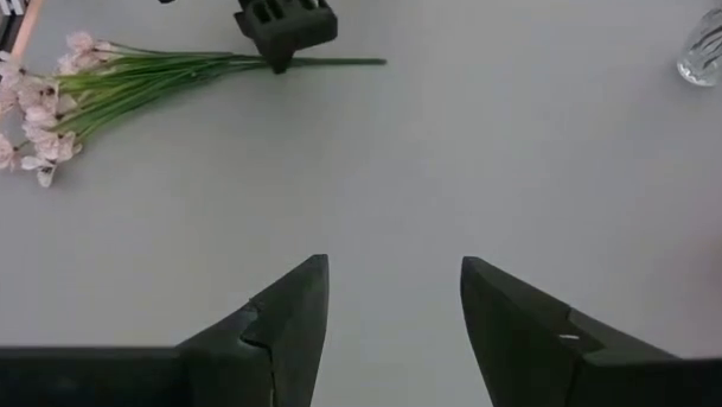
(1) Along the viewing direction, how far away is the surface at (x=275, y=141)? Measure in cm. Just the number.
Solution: 32.3
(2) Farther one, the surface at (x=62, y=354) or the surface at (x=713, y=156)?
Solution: surface at (x=713, y=156)
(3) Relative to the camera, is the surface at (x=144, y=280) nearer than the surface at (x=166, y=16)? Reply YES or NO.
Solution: YES
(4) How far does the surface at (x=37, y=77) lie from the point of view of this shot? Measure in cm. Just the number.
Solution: 34.1
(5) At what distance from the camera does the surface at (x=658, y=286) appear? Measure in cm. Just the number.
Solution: 28.0
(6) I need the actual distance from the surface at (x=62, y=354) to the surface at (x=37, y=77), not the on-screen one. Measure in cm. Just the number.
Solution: 42.3
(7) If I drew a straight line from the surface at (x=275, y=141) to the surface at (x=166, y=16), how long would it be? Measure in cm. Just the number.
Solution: 18.1
